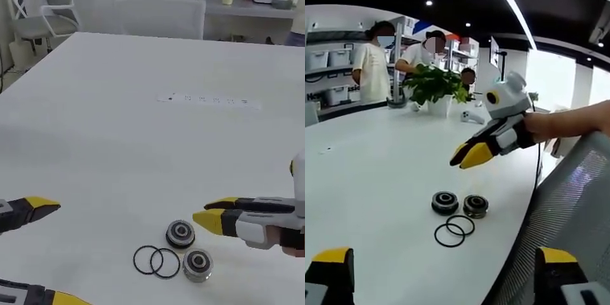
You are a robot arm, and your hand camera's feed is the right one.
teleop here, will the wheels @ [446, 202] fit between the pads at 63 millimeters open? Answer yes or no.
Yes
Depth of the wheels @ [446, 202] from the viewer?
Approximately 269 millimeters
